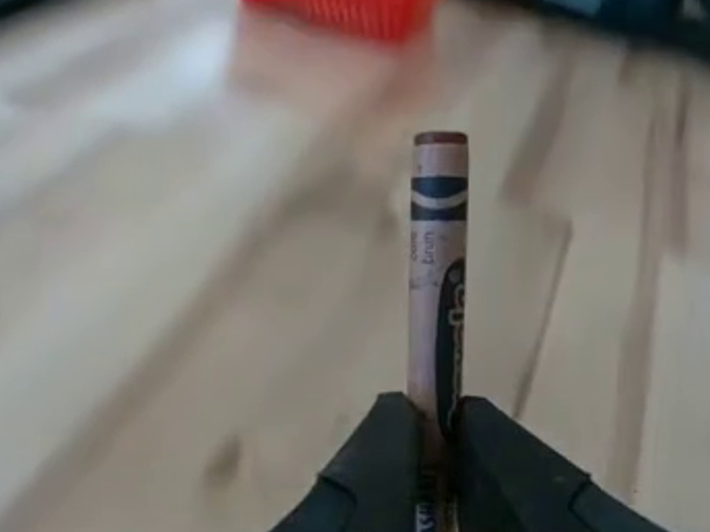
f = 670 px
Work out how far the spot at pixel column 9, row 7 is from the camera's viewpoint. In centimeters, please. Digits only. 42.4
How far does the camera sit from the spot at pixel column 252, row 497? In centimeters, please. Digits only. 20.0
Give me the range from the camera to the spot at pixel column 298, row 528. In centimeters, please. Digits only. 6.3
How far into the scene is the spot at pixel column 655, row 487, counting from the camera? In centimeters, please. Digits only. 21.9
